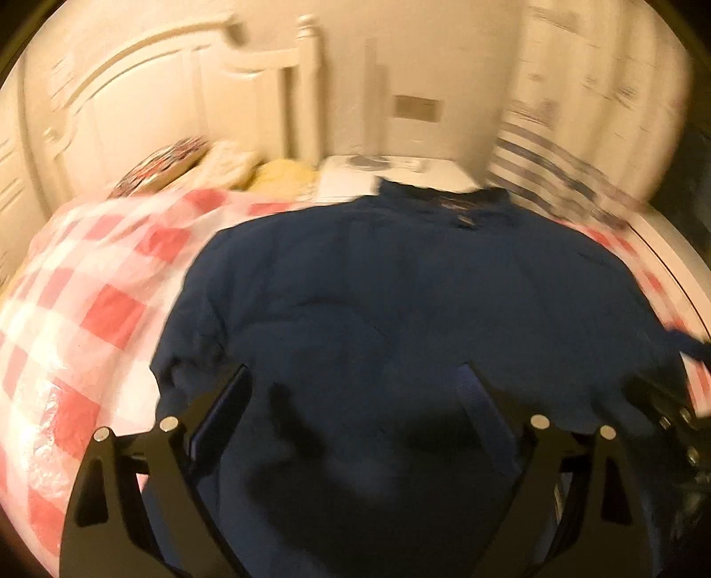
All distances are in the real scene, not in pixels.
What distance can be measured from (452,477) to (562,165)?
82.2 cm

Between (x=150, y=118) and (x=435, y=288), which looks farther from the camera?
(x=150, y=118)

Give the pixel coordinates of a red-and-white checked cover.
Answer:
(111, 311)

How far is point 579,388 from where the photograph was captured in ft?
0.417

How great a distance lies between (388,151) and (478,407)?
40.98 inches

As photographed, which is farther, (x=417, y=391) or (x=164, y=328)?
(x=164, y=328)

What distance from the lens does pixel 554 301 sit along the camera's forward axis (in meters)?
0.161

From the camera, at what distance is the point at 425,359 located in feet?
0.480

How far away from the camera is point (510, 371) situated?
0.137m

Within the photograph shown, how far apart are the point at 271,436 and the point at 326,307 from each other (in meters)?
0.080

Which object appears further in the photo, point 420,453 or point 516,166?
point 516,166

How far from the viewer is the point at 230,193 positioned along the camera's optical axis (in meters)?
0.370

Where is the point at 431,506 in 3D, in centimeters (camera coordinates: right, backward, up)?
(3.8, -10.1, -10.7)

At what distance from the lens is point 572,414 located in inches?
4.78

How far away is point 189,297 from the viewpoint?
166 mm

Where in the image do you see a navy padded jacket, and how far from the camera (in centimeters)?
[400, 289], 17.9 centimeters

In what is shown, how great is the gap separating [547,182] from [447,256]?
0.730 metres

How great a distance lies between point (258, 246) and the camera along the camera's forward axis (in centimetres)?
18.8

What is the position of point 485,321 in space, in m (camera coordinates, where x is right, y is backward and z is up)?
(0.083, -0.160, -0.020)
